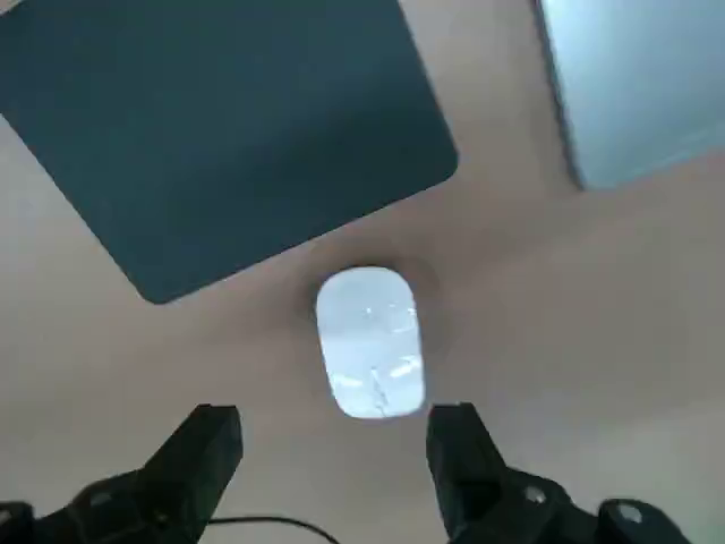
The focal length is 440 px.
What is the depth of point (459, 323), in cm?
27.4
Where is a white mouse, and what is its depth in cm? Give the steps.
Position in the image: (366, 305)
Endpoints: (321, 349), (418, 336)
Span in the image = sqrt((418 - 321)^2 + (349 - 336)^2) = 98 px
Real span ≈ 5.8 cm
Distance = focal length * real span / span in the image = 440 * 5.8 / 98 = 26.0 cm
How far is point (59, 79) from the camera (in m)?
0.223
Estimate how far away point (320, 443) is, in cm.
32.4
